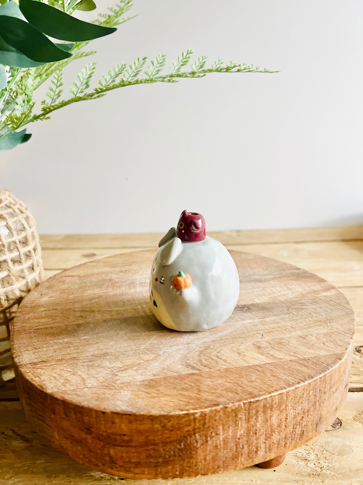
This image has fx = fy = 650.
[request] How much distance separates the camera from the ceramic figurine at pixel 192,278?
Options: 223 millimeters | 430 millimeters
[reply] 430 millimeters
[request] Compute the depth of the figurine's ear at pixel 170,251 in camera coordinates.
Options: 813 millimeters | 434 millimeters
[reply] 434 millimeters
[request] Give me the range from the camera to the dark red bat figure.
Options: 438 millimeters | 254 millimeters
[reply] 438 millimeters
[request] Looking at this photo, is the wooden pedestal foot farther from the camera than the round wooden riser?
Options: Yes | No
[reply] Yes
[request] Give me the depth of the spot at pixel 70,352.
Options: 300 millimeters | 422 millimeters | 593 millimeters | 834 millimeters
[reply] 422 millimeters
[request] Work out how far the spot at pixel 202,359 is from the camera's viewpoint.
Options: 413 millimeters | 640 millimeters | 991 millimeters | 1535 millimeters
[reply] 413 millimeters
